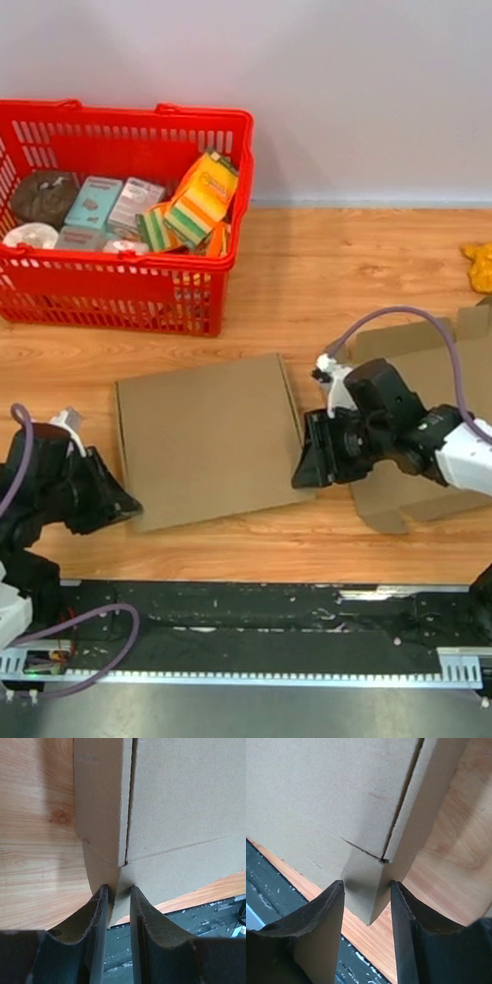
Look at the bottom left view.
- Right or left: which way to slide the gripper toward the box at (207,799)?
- right
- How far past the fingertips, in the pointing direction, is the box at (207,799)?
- 4.2 cm
